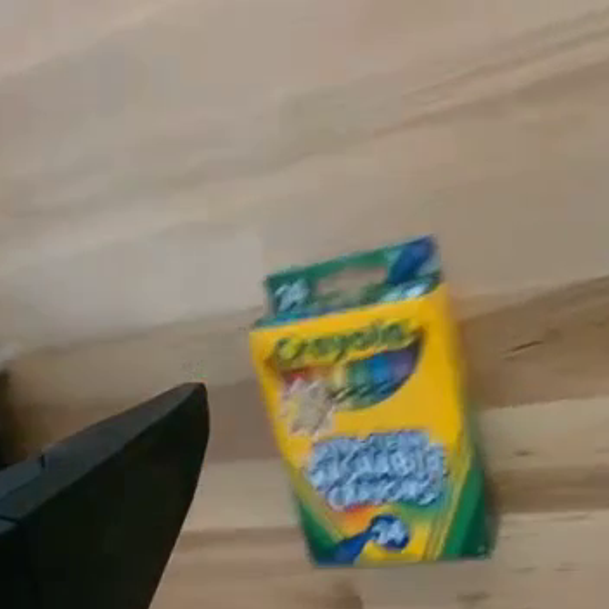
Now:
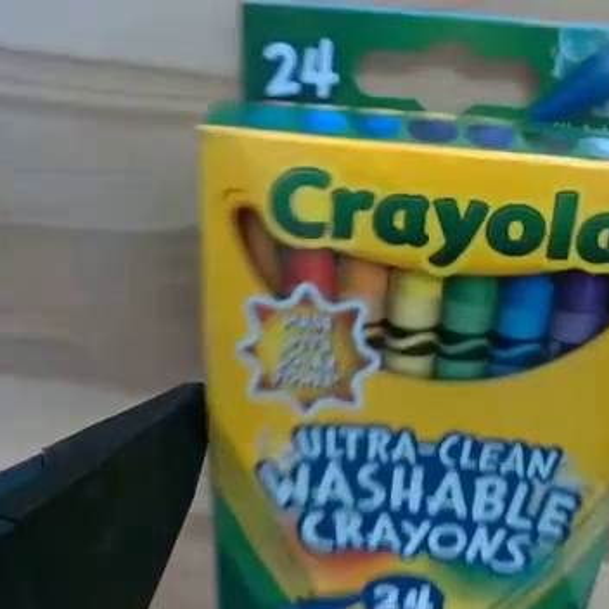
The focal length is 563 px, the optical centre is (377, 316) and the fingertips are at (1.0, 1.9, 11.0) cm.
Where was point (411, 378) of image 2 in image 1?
[347, 410]
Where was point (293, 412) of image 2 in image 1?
[308, 439]
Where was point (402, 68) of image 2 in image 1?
[332, 280]
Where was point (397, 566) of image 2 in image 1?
[377, 511]
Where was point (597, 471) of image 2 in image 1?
[446, 436]
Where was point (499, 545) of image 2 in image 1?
[416, 488]
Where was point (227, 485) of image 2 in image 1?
[293, 483]
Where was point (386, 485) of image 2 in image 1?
[354, 466]
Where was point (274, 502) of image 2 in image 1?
[313, 488]
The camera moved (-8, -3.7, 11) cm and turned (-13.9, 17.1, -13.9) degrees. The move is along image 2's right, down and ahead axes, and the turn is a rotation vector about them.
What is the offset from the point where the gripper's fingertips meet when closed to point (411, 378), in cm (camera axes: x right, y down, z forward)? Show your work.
In image 1: (347, 410)
Lens distortion: small
With the camera's turn undone = (347, 410) rotated by (13.9, -17.1, 13.9) degrees = (166, 242)
Disparity in x = 166 − 411 = -245 px
Pixels from centre = 166 − 377 = -211 px
Depth = (focal length × move right − pixels from centre × move ahead) / disparity = (563 × (-8) − (-211) × 11) / (-245) = (-4504 − (-2321)) / (-245) = -2183 / (-245) = 8.9 cm
Right of the camera = (x − centre x) × depth / focal length = (411 − 377) × 8.9 / 563 = 0.5 cm
Down from the camera = (y − centre y) × depth / focal length = (378 − 316) × 8.9 / 563 = 1.0 cm
Offset = (right, down, depth) − fingertips = (0.5, 1.0, 8.9) − (1.0, 1.9, 11.0) = (-0.5, -0.9, -2.1) cm
Between the fingers? maybe
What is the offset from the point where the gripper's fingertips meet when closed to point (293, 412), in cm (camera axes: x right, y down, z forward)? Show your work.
In image 1: (308, 439)
Lens distortion: small
With the camera's turn undone = (308, 439) rotated by (13.9, -17.1, 13.9) degrees = (116, 263)
Disparity in x = 116 − 293 = -177 px
Pixels from centre = 116 − 377 = -261 px
Depth = (focal length × move right − pixels from centre × move ahead) / disparity = (563 × (-8) − (-261) × 11) / (-177) = (-4504 − (-2871)) / (-177) = -1633 / (-177) = 9.2 cm
Right of the camera = (x − centre x) × depth / focal length = (293 − 377) × 9.2 / 563 = -1.4 cm
Down from the camera = (y − centre y) × depth / focal length = (412 − 316) × 9.2 / 563 = 1.6 cm
Offset = (right, down, depth) − fingertips = (-1.4, 1.6, 9.2) − (1.0, 1.9, 11.0) = (-2.4, -0.3, -1.8) cm
Between the fingers? maybe
